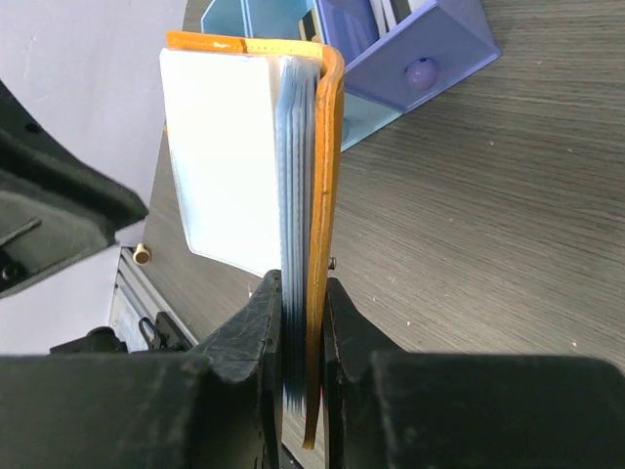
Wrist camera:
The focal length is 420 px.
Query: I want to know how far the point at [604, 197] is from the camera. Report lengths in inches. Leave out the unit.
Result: 8.3
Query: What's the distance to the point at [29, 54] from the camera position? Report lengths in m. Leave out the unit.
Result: 0.568
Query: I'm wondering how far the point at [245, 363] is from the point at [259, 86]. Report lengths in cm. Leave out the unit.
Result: 10.5
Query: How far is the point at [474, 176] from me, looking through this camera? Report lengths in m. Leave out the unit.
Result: 0.264
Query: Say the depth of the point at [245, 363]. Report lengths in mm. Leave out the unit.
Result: 73
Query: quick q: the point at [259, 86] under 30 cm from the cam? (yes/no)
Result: yes
